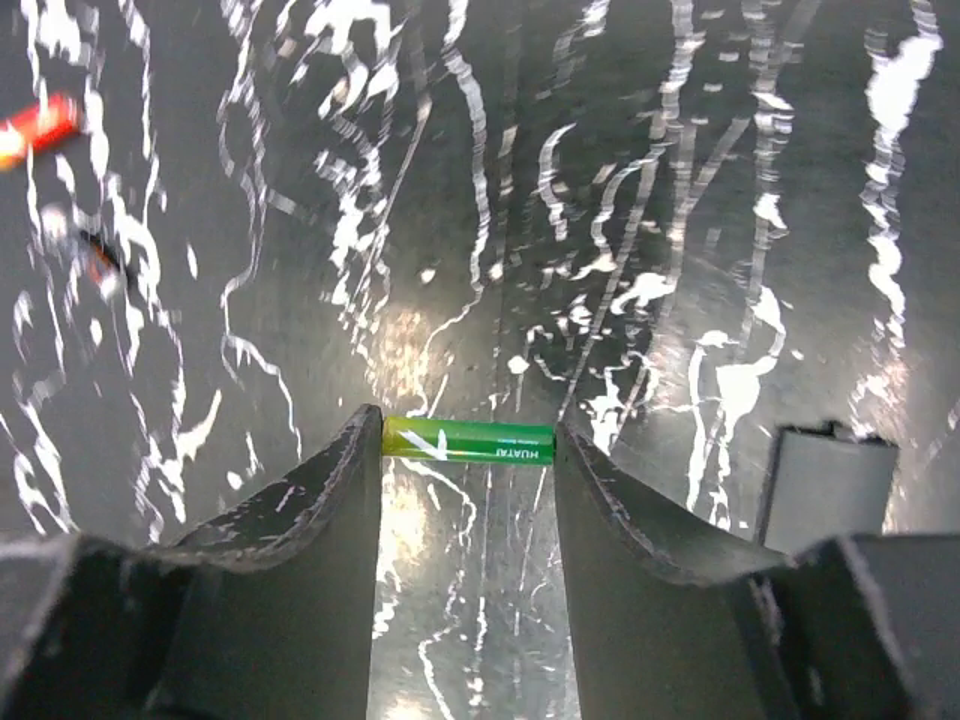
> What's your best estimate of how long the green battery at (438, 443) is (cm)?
4.2 centimeters
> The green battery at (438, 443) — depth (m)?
0.123 meters
